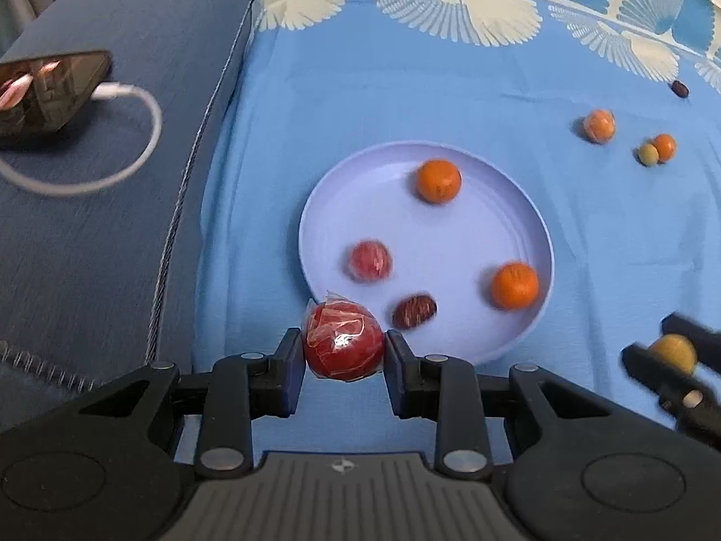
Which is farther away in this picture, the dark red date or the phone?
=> the dark red date
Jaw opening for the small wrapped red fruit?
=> 32 mm
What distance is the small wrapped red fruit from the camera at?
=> 294 mm
